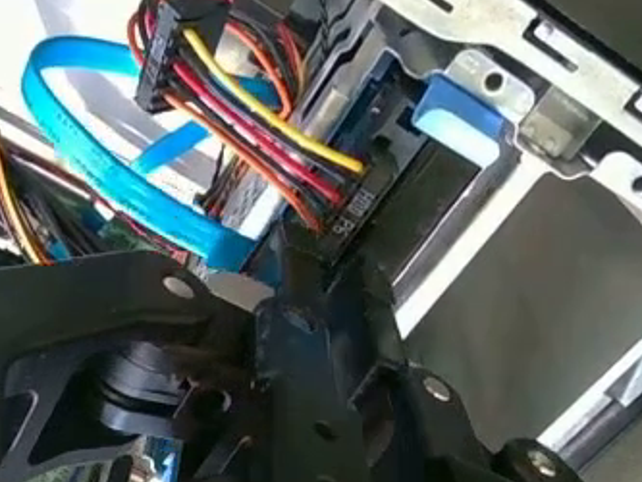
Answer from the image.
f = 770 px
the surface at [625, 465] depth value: 16.3 centimeters
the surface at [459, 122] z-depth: 14.4 centimeters
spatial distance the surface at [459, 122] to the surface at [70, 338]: 8.3 centimeters
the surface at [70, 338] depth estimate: 9.2 centimeters
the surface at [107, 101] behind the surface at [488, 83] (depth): 16.0 centimeters
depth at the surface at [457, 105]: 14.6 centimeters
